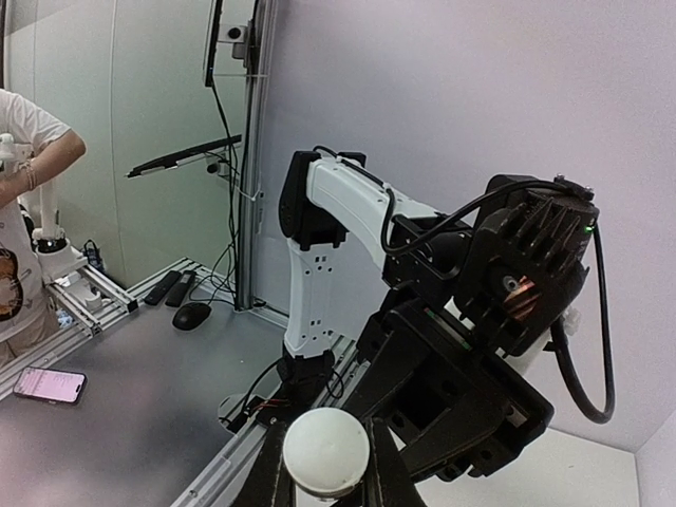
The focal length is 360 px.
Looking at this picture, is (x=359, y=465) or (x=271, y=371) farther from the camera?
(x=271, y=371)

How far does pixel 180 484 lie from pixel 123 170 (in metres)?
1.48

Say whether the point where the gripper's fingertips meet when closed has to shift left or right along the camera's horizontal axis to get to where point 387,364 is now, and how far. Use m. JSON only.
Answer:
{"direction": "right", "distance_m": 0.025}

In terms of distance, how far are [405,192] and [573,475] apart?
0.68m

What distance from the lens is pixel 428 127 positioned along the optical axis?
22.28 inches

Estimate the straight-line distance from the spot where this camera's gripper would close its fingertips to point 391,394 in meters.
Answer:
0.06

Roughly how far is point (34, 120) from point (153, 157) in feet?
2.29

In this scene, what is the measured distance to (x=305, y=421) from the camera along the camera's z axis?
0.07 metres

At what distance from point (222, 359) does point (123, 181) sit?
49.33 inches

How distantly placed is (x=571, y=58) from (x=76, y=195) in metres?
2.36

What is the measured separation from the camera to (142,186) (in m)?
1.48

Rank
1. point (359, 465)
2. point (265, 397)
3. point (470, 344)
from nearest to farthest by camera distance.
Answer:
point (359, 465) < point (470, 344) < point (265, 397)

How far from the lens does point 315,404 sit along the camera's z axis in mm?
665

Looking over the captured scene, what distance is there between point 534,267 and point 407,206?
0.772 ft

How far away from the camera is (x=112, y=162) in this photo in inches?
59.80

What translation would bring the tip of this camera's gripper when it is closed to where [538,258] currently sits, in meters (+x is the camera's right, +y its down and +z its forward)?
(0.061, -0.051, 0.001)

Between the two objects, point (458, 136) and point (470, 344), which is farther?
point (458, 136)

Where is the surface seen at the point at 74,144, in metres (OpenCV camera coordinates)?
(-0.691, -0.297, 0.782)

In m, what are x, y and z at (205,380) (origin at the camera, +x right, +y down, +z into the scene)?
(-0.251, 0.254, 0.671)

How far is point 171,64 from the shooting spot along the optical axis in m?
1.15

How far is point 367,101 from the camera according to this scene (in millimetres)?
596

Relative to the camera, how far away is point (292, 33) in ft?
1.98

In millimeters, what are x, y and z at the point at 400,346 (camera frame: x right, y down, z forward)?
(30, 40, 151)

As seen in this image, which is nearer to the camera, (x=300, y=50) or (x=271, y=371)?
(x=300, y=50)

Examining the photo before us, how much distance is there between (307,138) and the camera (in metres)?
0.67

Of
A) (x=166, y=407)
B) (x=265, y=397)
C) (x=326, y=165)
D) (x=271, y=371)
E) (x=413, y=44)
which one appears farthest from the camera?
(x=271, y=371)

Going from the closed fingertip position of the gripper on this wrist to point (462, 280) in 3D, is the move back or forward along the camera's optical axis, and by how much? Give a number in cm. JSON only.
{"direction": "forward", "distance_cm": 3.3}
